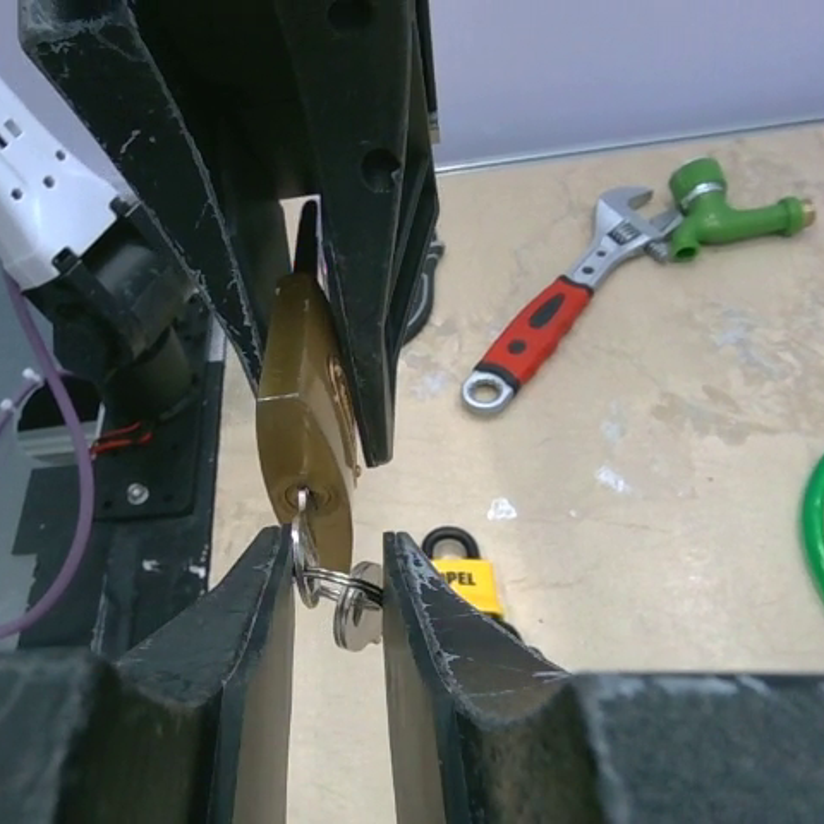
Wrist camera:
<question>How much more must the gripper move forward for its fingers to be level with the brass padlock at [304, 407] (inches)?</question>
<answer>Along where the gripper points, the separation between its tips and the brass padlock at [304, 407] is 0.7 in.</answer>
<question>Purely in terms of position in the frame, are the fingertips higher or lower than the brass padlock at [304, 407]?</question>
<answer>The fingertips are lower in the frame.</answer>
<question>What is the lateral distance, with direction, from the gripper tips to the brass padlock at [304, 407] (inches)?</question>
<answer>Relative to the jaws, the side-to-side position of the brass padlock at [304, 407] is 0.3 in left.</answer>
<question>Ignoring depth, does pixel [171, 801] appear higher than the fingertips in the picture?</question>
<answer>No.</answer>
